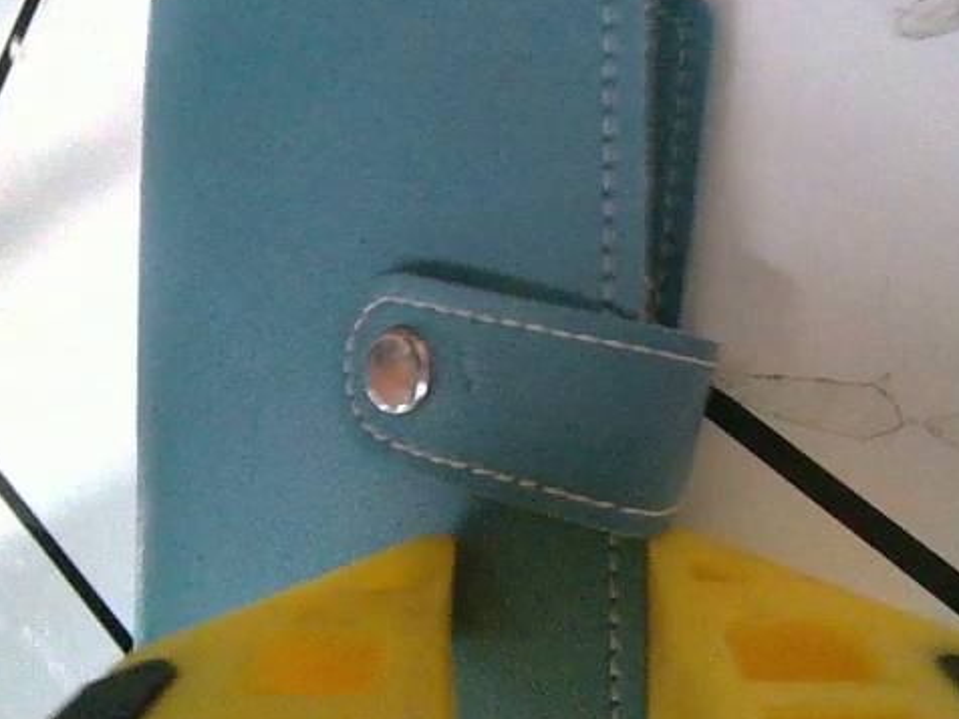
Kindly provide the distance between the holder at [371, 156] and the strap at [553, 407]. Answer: 3.6 cm
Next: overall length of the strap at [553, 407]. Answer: 3.8 cm
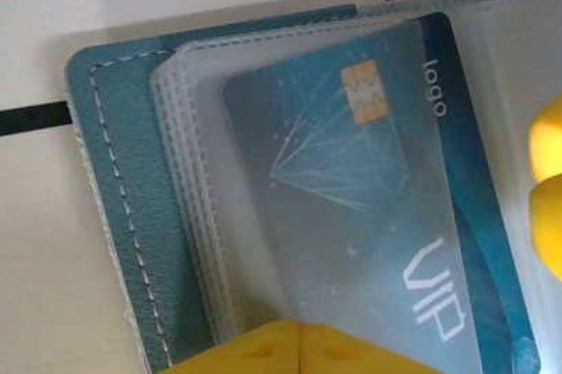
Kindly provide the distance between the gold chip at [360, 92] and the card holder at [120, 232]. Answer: 5.0 cm
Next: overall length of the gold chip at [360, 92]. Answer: 1.1 cm
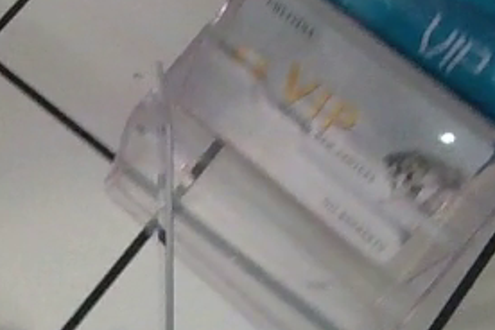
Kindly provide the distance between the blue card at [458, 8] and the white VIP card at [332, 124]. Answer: 5.1 cm
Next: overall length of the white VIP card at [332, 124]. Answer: 9.0 cm
